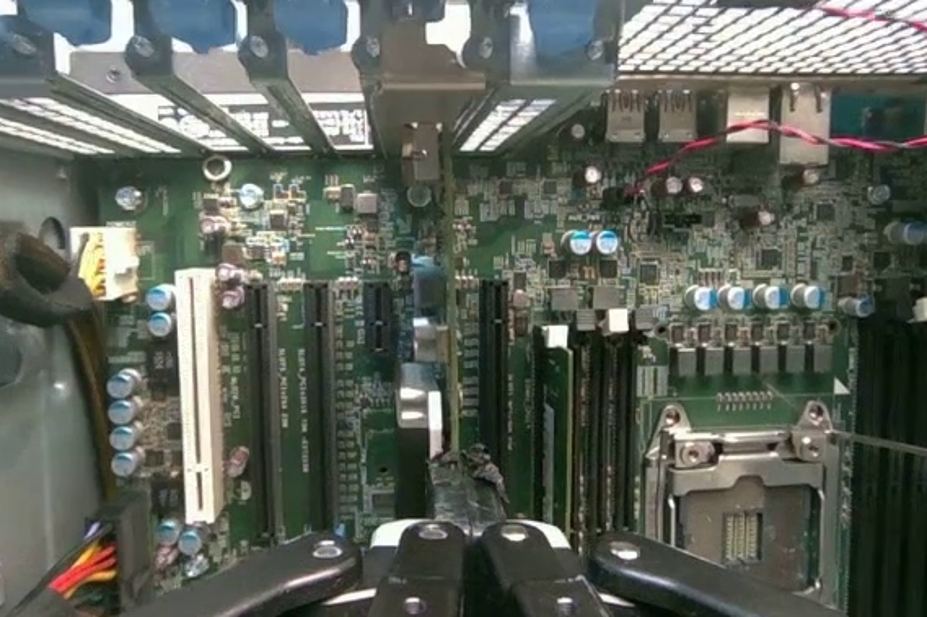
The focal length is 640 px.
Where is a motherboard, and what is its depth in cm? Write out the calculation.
Pixel: (632, 336)
Endpoints: (109, 337), (855, 355)
Size in pixels = √((855 − 109)² + (355 − 337)²) = 746 px
Real size ≈ 27.3 cm
Depth = focal length × real size ÷ size in pixels = 640 × 27.3 ÷ 746 = 23.4 cm
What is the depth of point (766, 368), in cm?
23.4
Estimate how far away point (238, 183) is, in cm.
22.2
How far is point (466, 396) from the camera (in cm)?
23.2
